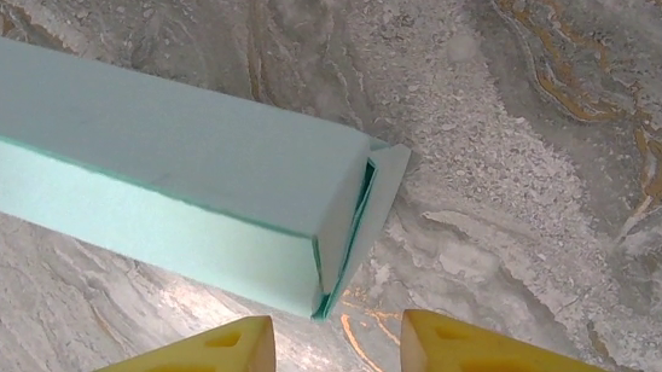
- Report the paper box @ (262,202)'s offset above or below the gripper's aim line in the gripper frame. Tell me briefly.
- Shift 2.0 cm up to line up.
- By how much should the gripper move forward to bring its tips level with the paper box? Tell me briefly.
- Around 1.9 cm forward.
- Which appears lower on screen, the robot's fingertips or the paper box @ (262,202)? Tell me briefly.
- The robot's fingertips are lower in the frame.
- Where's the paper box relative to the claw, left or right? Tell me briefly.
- Left, no doubt.
